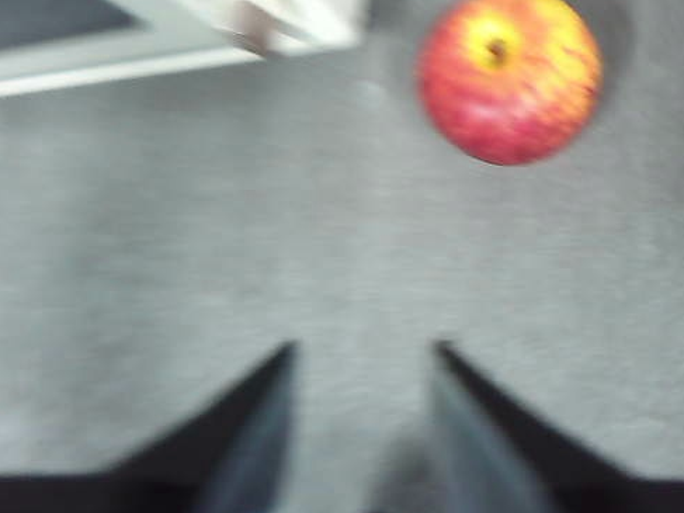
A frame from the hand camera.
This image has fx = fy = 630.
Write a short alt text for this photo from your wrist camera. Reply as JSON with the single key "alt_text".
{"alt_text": "A red and yellow fruit on a grey surface, with dark gripper fingers at the bottom and part of a white-edged object at the top left."}
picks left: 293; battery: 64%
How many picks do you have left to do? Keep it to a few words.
293 picks
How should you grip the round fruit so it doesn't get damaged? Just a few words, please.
Gently, around its sides
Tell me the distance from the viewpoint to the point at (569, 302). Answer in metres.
About 0.287 m.
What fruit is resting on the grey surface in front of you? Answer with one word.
Apple
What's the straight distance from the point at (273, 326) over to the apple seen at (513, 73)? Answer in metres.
About 0.187 m.
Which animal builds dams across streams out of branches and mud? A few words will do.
The beaver
